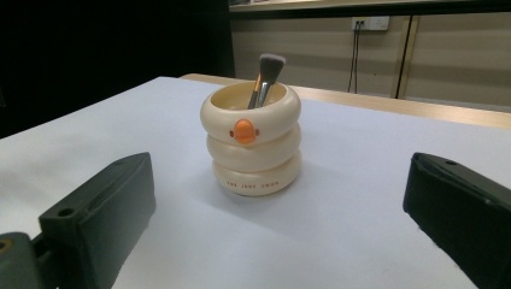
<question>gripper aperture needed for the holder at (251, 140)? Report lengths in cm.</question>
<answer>9.4 cm</answer>
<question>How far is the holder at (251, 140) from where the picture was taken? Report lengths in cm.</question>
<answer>23.0 cm</answer>
